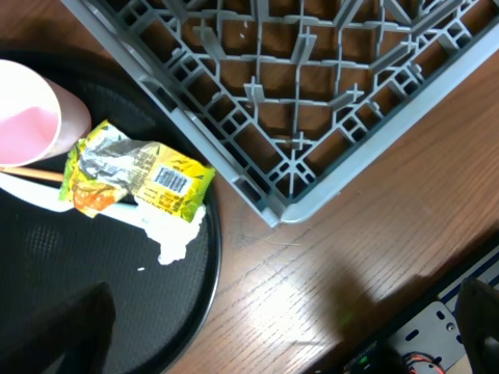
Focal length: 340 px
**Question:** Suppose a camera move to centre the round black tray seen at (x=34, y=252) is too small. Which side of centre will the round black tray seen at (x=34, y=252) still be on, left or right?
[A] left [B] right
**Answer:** A

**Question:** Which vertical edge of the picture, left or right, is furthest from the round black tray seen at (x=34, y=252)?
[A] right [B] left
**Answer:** A

